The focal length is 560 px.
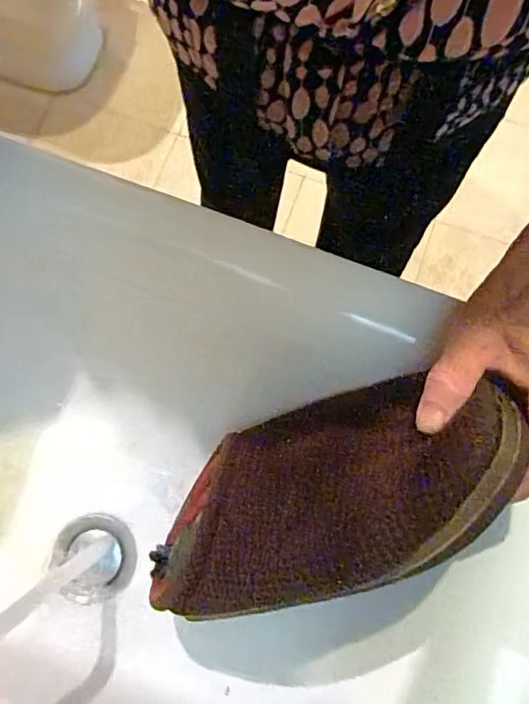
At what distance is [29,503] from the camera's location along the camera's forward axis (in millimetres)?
401

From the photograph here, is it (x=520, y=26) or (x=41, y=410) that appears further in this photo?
(x=41, y=410)

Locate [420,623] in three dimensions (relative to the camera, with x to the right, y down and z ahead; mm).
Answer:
(86, 149, 304)

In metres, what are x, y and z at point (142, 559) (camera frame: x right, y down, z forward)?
(-0.086, 0.147, 0.397)

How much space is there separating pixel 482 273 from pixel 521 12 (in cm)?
93.1

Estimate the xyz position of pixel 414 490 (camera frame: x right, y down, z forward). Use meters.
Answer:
(0.072, 0.066, 0.264)

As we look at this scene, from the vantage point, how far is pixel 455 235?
110.9cm

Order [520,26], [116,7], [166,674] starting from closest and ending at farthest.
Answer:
[520,26] < [166,674] < [116,7]

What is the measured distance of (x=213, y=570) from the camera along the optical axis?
0.326 m

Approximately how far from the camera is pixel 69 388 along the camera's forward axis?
0.392 m

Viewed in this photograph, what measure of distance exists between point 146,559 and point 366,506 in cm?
19.0

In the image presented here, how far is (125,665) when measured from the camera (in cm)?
36.5

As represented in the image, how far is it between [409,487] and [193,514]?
0.162m

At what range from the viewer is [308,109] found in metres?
0.373

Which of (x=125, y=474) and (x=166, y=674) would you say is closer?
(x=166, y=674)

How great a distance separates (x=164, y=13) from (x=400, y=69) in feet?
0.619

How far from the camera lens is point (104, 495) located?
40.4 cm

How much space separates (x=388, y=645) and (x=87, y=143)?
1072 mm

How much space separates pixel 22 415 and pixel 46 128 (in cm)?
88.1

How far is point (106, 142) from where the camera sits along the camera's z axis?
111.5 cm

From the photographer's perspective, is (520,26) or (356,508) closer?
(520,26)

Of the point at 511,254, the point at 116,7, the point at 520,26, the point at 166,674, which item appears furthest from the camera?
the point at 116,7

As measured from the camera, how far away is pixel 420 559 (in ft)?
0.811
